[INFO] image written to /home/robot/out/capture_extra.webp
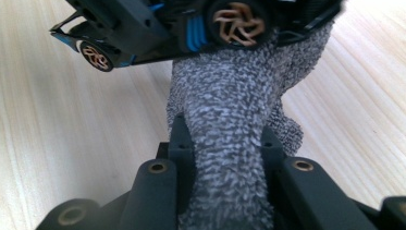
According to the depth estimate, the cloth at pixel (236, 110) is 0.078 metres from the camera.
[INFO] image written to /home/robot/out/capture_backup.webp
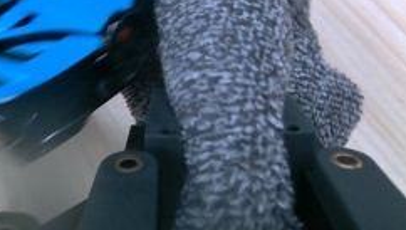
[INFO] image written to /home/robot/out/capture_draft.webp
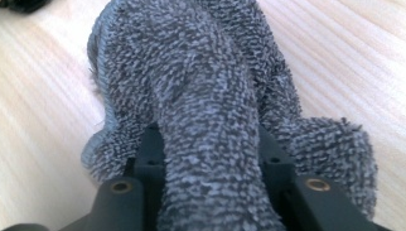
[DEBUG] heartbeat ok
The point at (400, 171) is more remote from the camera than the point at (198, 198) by 0.058 metres.
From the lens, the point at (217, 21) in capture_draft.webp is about 0.107 metres away.
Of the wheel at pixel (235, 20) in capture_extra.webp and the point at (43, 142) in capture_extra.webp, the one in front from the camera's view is the wheel at pixel (235, 20) in capture_extra.webp.
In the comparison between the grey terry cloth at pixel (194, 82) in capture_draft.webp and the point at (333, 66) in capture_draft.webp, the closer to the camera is the grey terry cloth at pixel (194, 82) in capture_draft.webp.
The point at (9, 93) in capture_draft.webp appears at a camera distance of 0.118 metres.
